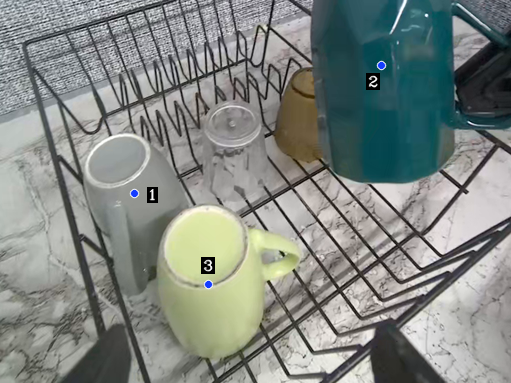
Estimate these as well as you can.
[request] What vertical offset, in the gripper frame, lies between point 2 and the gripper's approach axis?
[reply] Roughly 45 mm up.
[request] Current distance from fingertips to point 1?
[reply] I'd put it at 192 mm.
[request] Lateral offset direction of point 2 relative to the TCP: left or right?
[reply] I'm going with right.
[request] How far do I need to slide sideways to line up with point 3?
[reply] Best guess: 21 mm left.
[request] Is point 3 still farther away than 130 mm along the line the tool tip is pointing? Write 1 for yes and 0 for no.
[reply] 0
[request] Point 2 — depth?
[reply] Somewhere near 165 mm.
